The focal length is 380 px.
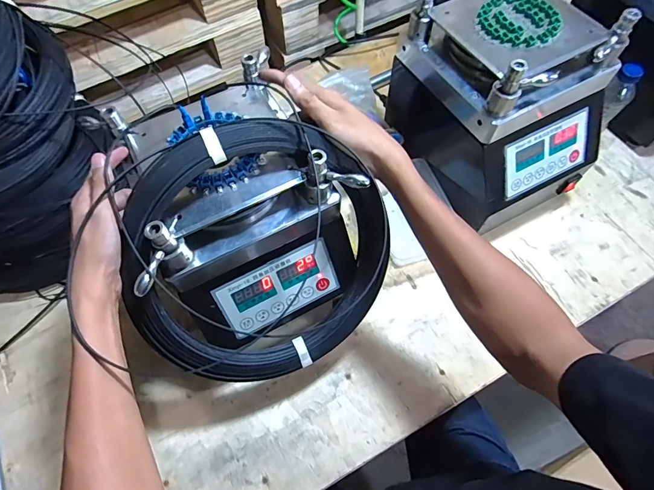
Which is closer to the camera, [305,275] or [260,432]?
[305,275]

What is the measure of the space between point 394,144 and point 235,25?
2.126 feet

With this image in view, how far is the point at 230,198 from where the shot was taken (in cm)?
40.5

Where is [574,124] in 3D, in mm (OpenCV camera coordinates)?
(360, -177, 579)

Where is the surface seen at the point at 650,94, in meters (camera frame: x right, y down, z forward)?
(0.557, -0.261, 0.692)

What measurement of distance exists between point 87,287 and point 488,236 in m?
0.628

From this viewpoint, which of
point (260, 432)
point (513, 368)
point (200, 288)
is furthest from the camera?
point (260, 432)

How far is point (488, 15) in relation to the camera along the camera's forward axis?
530 mm

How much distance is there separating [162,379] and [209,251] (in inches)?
11.15

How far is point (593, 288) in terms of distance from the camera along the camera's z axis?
65.0 cm

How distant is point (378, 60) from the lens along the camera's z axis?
898 millimetres

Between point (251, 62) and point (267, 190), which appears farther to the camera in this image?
point (251, 62)

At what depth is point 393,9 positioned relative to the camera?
39.93 inches

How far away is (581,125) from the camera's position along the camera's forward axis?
0.583 metres

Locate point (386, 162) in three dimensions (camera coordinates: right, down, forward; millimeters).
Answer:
(60, -86, 401)

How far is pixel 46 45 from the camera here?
0.529 metres

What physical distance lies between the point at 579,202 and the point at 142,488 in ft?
2.600

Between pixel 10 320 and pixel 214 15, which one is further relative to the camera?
pixel 214 15

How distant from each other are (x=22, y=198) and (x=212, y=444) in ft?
1.442

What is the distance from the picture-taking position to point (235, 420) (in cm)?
55.5

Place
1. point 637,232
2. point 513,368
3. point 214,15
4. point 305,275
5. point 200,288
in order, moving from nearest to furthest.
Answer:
point 513,368, point 200,288, point 305,275, point 637,232, point 214,15

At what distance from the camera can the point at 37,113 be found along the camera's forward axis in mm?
495
